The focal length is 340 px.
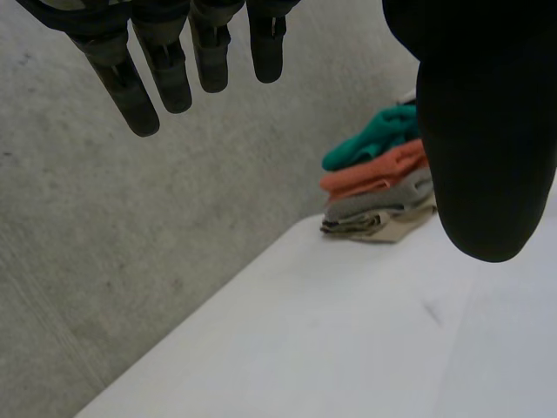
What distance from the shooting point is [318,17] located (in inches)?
50.42

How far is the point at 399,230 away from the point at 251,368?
340mm

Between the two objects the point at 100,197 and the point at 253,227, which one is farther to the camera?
the point at 253,227

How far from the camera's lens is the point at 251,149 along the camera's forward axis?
3.078 feet

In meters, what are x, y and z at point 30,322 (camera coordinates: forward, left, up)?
(0.539, 0.396, -0.176)

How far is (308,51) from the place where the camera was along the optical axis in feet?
3.955

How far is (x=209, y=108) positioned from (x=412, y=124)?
49.5 centimetres

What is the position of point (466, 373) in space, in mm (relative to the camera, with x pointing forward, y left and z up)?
(307, -170, -146)

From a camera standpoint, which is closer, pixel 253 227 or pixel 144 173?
pixel 144 173

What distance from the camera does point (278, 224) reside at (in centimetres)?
96.6

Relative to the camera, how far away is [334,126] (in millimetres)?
1246

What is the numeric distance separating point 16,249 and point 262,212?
544 millimetres

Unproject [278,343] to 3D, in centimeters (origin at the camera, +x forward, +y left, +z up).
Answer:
(47.8, 0.1, -18.4)

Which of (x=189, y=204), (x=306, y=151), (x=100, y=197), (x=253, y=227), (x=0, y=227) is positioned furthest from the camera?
(x=306, y=151)

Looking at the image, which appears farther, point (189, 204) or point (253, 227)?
point (253, 227)

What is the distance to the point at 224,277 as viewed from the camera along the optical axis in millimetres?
812

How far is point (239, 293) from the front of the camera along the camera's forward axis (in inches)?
28.06

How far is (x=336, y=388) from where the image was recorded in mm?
356

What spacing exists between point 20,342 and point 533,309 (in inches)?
27.19

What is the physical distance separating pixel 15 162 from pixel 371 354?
2.023 ft

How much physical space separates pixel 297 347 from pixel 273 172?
61.2 centimetres

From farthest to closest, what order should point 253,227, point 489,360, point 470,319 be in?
point 253,227, point 470,319, point 489,360

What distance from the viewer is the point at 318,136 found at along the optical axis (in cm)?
116.8
